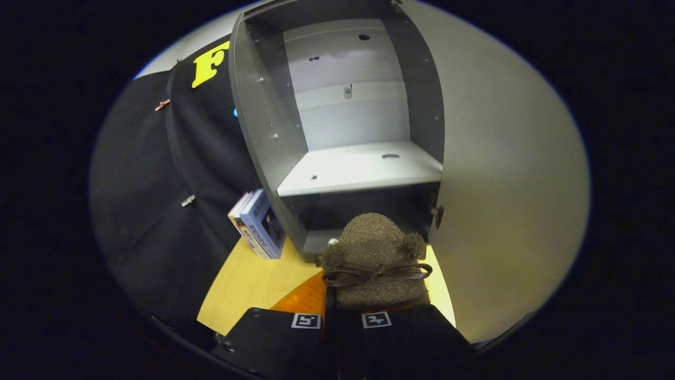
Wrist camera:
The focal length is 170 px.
Question: Tell me the distance from the camera to the spot at (405,144). No need to be exact.
Answer: Roughly 466 mm.

Question: I want to know how far the spot at (396,83) is from the spot at (405,144). No need to be exact.
Answer: Roughly 227 mm.

Question: For my depth test, please say which of the spot at (360,111) and the spot at (228,125) is the farther object.
Answer: The spot at (228,125).

Question: How far does the camera sit from the spot at (239,134)? No need to be exact.
Answer: Roughly 688 mm.

Question: Estimate the distance between the camera and the spot at (396,83). No need to be exact.
Answer: Roughly 397 mm.

Question: Measure how far the spot at (299,163) and the spot at (360,111) are from each other. No need to be exact.
Answer: Roughly 263 mm.

Question: What is the distance between the camera and the spot at (348,70)? No need to be exact.
Answer: Roughly 384 mm.

